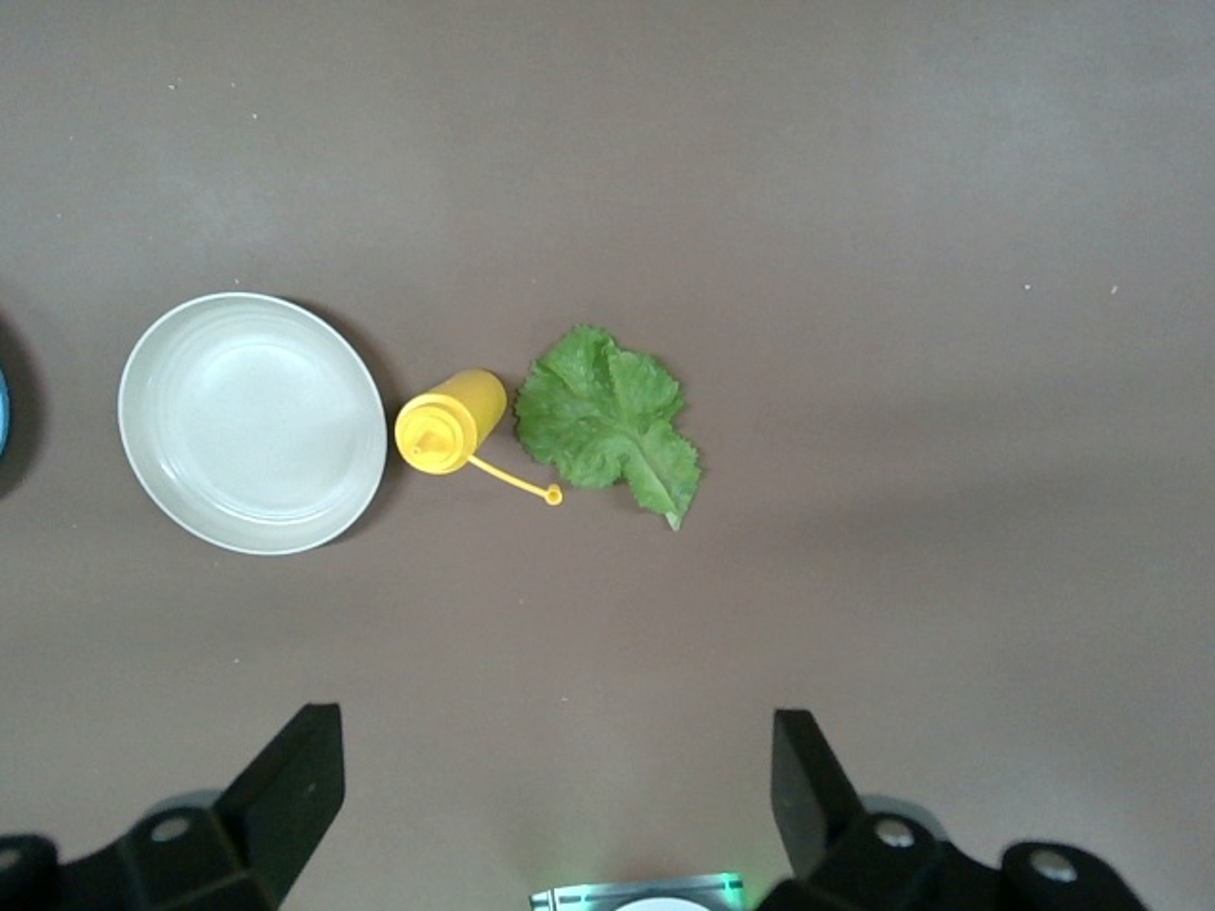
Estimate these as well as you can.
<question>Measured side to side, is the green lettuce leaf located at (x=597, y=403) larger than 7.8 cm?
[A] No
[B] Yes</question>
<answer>B</answer>
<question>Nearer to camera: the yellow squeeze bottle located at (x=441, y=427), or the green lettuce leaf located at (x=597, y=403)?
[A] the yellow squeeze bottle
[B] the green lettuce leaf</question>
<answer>A</answer>
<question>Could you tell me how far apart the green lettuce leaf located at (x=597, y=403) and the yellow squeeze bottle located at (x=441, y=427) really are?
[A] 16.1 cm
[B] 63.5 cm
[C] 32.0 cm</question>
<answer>A</answer>
